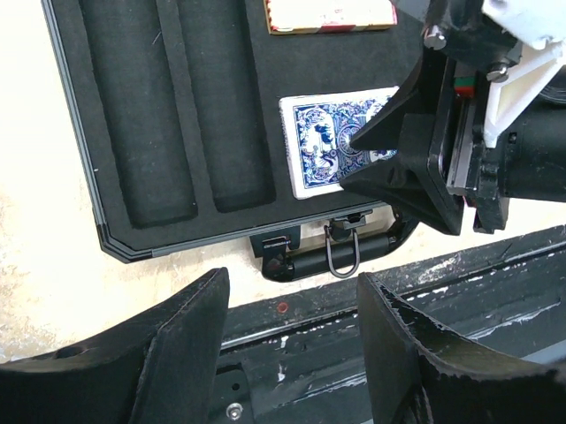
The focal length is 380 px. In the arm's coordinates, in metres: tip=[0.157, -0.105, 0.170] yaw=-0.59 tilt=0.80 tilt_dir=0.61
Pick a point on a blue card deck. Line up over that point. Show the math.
Blue card deck: pixel (324, 118)
Where the gripper would land: (240, 233)
Offset right in the picture: about 0.056 m
Offset up in the picture: about 0.077 m
Picture right, in the arm's axes = (cos(yaw), sin(yaw)) = (cos(-0.59), sin(-0.59)) = (0.831, -0.556)
Picture up, in the arm's axes = (-sin(yaw), cos(yaw)) = (0.556, 0.831)
Move = offset right * picture right + offset up * picture up = 0.056 * (0.831, -0.556) + 0.077 * (0.556, 0.831) = (0.089, 0.033) m
Target = tip + move = (0.157, -0.105) + (0.089, 0.033) = (0.246, -0.072) m
Length of the move = sqrt(0.089^2 + 0.033^2) = 0.095 m
Already lined up (within 0.02 m)? 0.095 >= 0.02, so no
